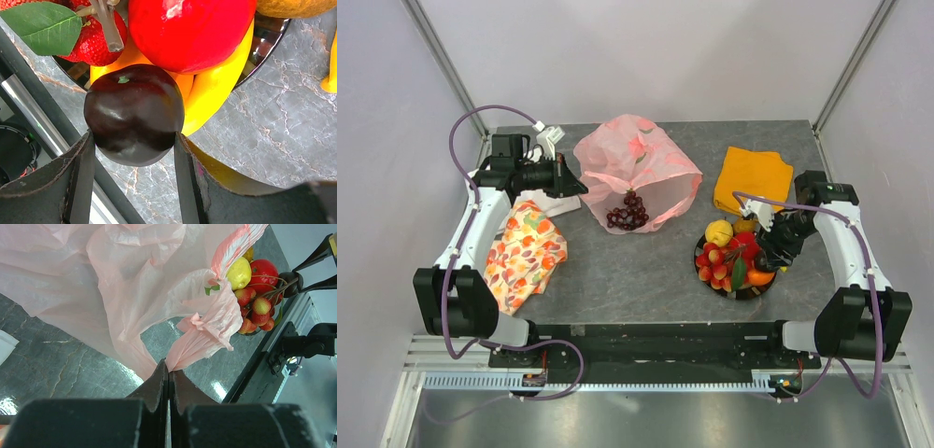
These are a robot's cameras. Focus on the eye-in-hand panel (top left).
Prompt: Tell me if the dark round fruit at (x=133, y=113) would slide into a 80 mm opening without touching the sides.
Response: Yes.

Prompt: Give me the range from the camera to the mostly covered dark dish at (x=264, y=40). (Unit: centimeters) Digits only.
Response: 20.2

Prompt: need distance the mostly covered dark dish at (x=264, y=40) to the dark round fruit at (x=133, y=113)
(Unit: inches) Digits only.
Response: 5.6

